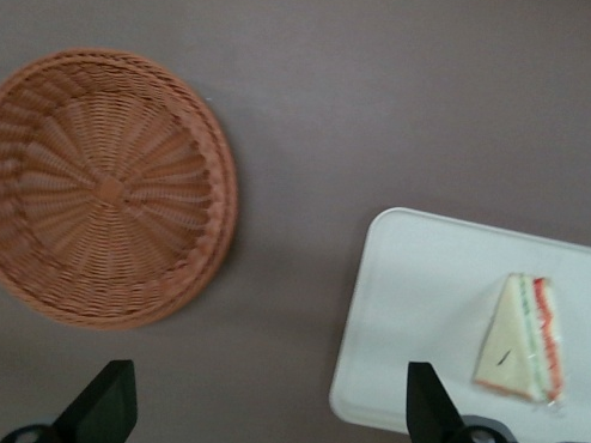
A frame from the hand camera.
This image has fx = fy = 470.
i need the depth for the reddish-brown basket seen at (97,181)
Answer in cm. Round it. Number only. 52
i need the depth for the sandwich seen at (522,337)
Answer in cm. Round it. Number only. 50
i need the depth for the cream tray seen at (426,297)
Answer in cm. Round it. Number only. 55
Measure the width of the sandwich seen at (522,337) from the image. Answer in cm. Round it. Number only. 8
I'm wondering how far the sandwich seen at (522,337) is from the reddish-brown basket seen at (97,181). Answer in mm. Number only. 496
